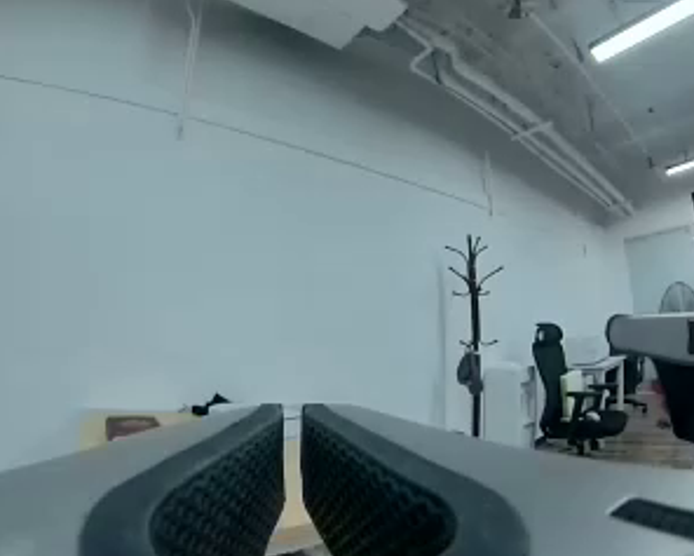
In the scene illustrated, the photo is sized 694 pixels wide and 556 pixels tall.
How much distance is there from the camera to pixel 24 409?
95.7cm

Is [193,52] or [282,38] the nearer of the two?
[193,52]

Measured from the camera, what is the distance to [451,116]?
2.92 m

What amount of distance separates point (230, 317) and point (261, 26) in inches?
68.48

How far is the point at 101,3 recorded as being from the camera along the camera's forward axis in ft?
3.88

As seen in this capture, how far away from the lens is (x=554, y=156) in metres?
3.25

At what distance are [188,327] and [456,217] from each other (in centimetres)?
208.3

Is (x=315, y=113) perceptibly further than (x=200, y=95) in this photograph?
Yes

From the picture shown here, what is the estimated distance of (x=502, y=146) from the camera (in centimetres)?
346.4

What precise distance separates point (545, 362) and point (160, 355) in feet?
8.35

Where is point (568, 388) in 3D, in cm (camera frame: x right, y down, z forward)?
(161.9, 82.0, 244.3)

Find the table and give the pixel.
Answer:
(134,428)

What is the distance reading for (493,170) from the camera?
10.536 ft

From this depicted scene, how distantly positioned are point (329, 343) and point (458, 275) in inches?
46.95

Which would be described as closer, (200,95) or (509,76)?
(200,95)

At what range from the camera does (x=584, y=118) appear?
4.03 m

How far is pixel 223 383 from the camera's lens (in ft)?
4.83

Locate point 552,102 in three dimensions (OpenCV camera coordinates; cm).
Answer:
(247.4, -195.9, 366.5)
